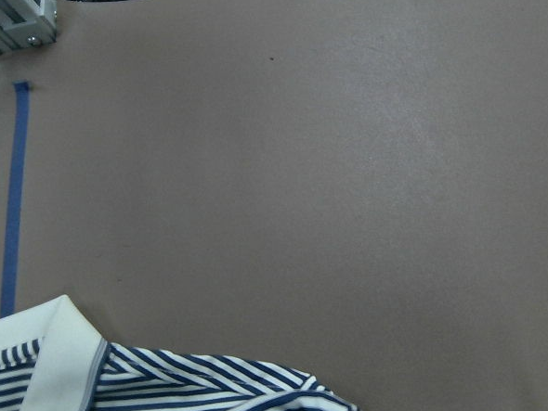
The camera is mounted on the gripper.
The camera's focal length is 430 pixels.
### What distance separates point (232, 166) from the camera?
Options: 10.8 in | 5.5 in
10.8 in

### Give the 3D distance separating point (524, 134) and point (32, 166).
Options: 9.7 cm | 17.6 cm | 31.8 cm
31.8 cm

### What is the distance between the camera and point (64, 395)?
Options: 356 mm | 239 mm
239 mm

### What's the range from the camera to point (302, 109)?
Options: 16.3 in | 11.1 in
11.1 in

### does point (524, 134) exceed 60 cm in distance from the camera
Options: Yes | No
No

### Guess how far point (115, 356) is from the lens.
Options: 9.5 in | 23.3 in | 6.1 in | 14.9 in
9.5 in

